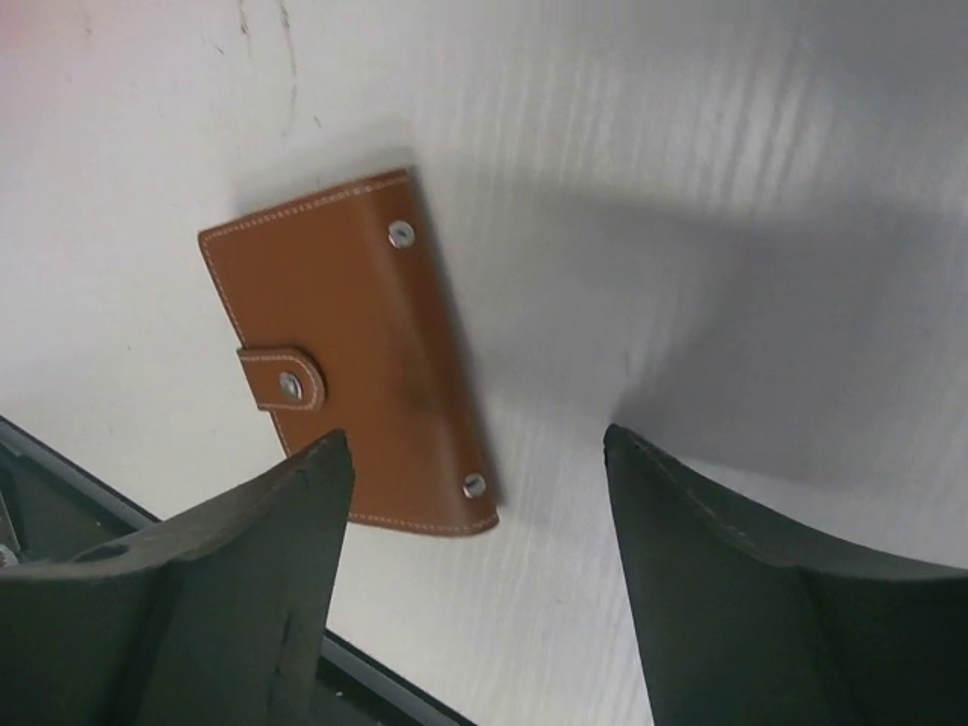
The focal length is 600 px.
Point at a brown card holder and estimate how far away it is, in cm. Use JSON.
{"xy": [327, 283], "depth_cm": 16.4}
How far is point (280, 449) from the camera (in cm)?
23.1
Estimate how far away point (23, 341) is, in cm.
31.6
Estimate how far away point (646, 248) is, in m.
0.133
